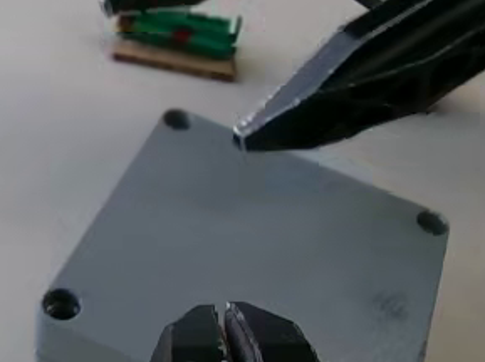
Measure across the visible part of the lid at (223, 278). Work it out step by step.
Physical span: about 7.5 cm
Edge pixels: (90, 229), (421, 353)
Apparent span = sqrt((421 - 90)^2 + (353 - 229)^2) = 353 px
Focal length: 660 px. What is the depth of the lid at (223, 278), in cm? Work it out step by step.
Distance = focal length * physical span / apparent span = 660 * 7.5 / 353 = 14.0 cm
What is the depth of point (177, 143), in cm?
15.8
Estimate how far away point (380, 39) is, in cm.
13.2
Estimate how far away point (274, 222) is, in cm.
15.0
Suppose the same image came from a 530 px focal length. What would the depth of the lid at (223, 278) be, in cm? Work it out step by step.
Distance = focal length * physical span / apparent span = 530 * 7.5 / 353 = 11.3 cm
